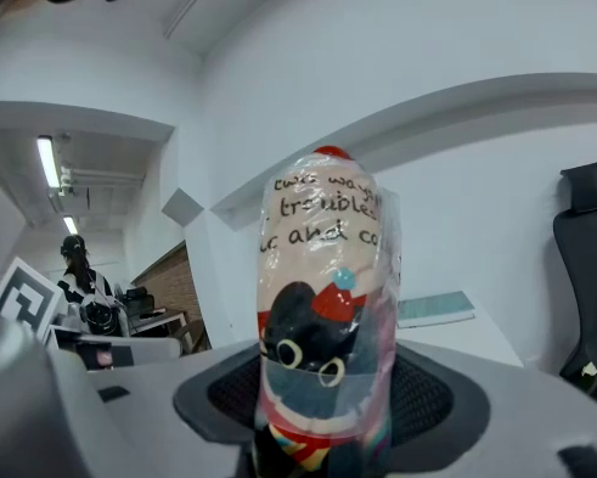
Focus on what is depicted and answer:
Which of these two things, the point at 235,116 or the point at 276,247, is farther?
the point at 235,116

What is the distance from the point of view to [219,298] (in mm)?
1078

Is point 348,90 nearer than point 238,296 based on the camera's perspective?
Yes

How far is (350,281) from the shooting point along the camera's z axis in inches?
2.86

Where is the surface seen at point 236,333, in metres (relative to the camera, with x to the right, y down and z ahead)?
(-0.395, 0.576, 1.039)

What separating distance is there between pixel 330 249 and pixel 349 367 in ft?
0.169

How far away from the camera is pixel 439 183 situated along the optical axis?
1.758 feet

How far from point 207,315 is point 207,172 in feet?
3.237

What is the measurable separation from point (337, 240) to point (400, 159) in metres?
0.721

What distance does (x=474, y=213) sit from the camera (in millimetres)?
467

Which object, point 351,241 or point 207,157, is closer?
point 351,241

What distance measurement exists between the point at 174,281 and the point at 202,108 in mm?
1978

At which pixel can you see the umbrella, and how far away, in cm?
(325, 344), 6.7 cm

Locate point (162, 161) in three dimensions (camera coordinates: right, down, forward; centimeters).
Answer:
(-109.0, -61.7, 126.3)

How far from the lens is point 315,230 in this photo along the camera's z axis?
0.265ft

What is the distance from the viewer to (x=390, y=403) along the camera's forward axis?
68 mm

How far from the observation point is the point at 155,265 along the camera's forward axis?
249.8cm

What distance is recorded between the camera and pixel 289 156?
2.437 feet
